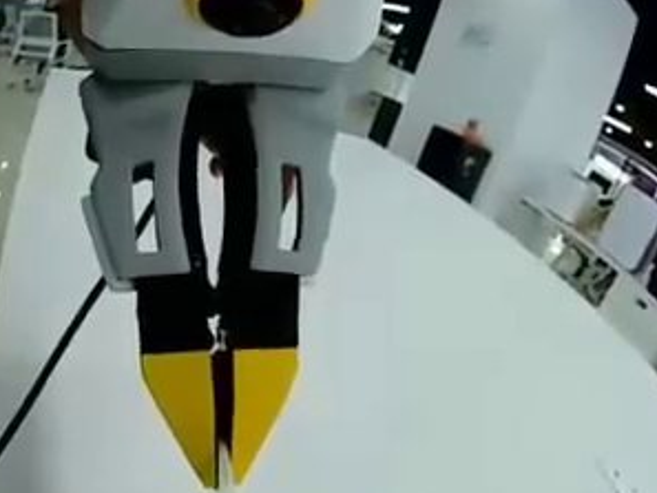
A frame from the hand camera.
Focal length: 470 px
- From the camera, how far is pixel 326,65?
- About 13.2 cm.
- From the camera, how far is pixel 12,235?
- About 38.5 cm.
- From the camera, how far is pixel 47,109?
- About 79.7 cm.
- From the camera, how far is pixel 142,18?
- About 9.9 cm.
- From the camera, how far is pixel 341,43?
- About 12.2 cm.
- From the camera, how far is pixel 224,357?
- About 14.3 cm.
